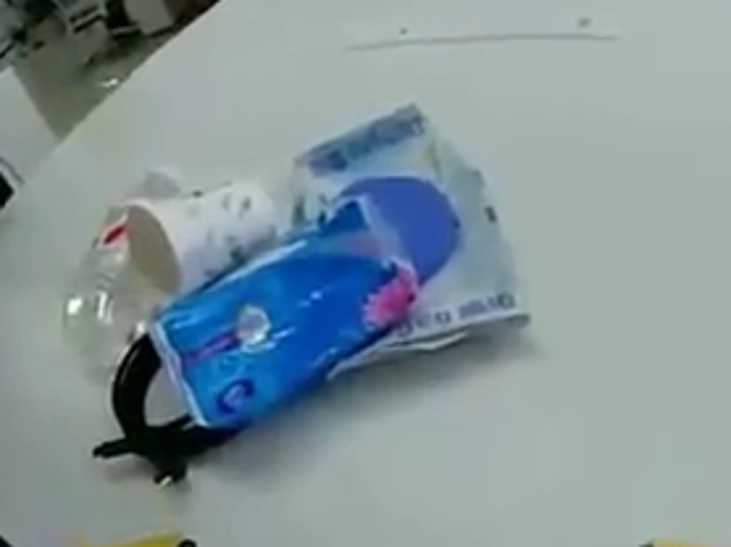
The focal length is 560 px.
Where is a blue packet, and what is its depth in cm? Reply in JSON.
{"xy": [245, 343], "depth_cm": 26.7}
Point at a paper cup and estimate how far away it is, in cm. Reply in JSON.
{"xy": [193, 237], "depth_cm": 30.3}
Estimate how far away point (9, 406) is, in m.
0.352
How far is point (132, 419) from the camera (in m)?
0.300
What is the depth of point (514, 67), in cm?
45.9
